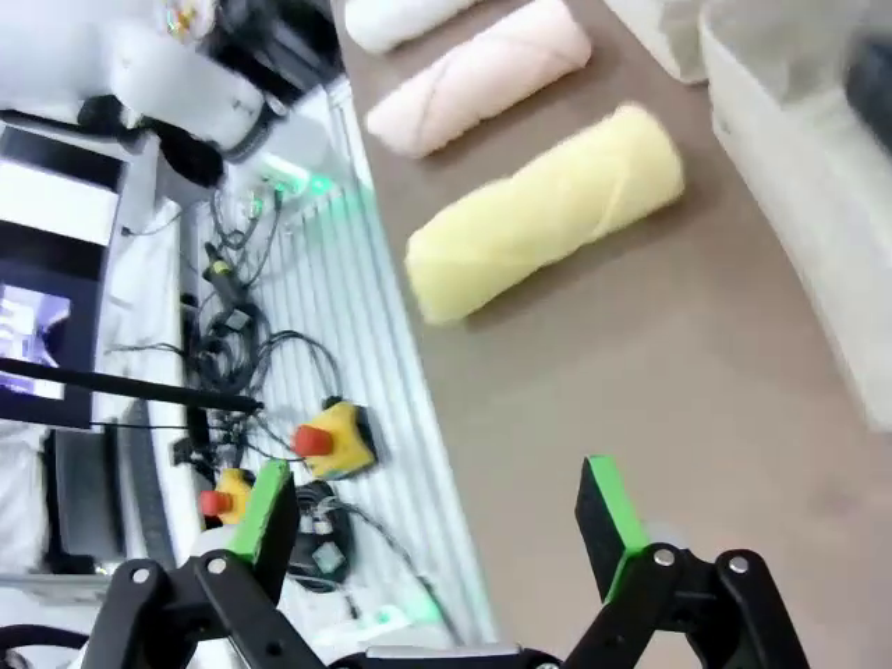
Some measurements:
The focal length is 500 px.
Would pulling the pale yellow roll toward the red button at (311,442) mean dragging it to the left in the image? yes
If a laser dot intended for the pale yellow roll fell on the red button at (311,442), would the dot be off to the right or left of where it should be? left
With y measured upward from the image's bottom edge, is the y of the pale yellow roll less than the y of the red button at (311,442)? no
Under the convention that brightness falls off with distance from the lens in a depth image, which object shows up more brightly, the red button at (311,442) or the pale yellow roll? the pale yellow roll
